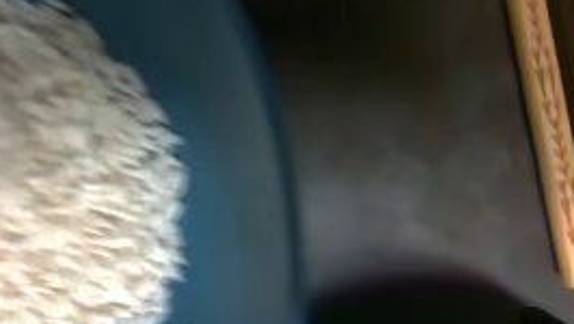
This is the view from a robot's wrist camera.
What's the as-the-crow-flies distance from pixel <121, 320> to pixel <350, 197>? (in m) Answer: 0.057 meters
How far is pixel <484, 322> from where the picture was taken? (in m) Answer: 0.170 meters
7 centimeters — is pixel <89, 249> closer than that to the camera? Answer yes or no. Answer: no
